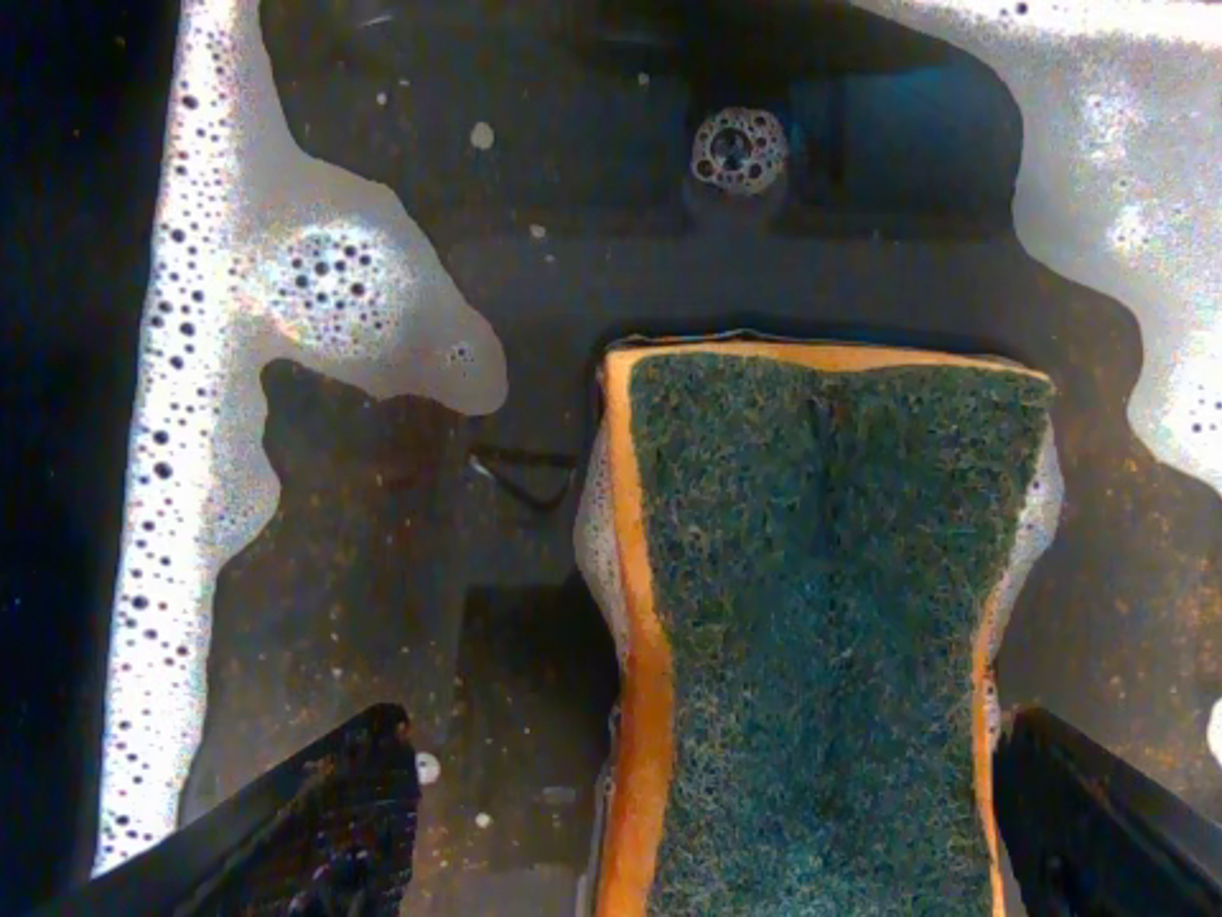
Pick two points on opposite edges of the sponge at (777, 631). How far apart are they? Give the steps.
True size ≈ 4.1 cm
Endpoints: (626, 629), (987, 634)
Size in the image = √((987 − 626)² + (634 − 629)²) = 361 px
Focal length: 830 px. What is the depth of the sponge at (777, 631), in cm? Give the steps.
Depth = focal length × true size / size in the image = 830 × 4.1 / 361 = 9.4 cm
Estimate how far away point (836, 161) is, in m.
0.117
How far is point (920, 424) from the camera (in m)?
0.093
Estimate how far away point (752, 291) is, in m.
0.117
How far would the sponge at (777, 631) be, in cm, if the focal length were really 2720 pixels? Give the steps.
Depth = focal length × true size / size in the image = 2720 × 4.1 / 361 = 30.9 cm
